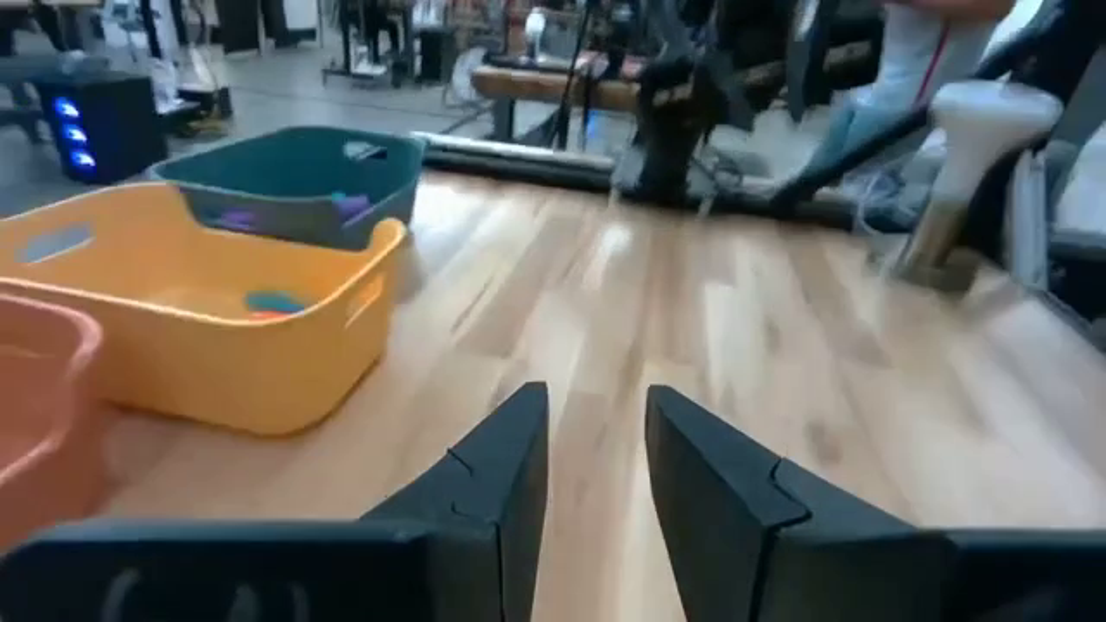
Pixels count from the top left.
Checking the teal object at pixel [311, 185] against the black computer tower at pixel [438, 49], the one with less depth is the teal object.
